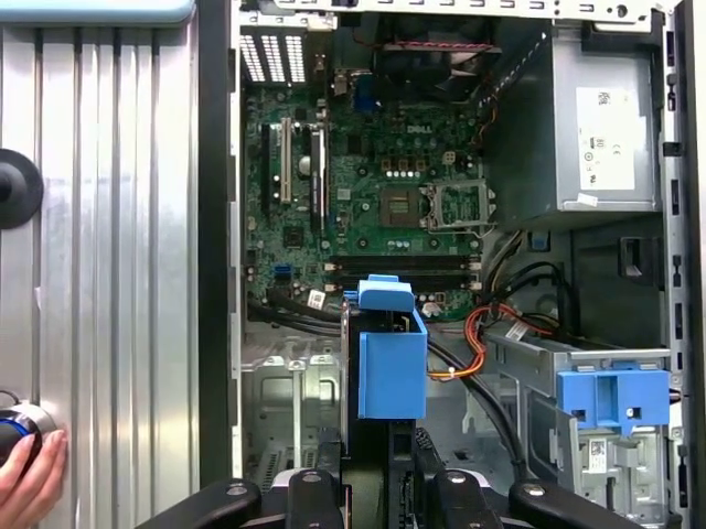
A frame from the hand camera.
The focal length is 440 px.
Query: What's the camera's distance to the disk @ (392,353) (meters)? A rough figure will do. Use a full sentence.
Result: The estimated depth of the disk @ (392,353) from the camera is 0.13 m.
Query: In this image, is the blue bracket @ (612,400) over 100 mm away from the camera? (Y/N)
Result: Y
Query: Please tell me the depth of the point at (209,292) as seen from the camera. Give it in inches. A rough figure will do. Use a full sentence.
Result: The point at (209,292) is at a depth of 11 in.
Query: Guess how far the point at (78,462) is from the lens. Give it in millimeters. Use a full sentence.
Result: Along the camera's viewing axis, the point at (78,462) is 445 mm out.
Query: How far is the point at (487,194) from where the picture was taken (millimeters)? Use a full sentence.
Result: The depth of the point at (487,194) is 440 mm.
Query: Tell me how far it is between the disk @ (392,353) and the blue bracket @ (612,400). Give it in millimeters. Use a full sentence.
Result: The vector from the disk @ (392,353) to the blue bracket @ (612,400) has a length of 266 mm.
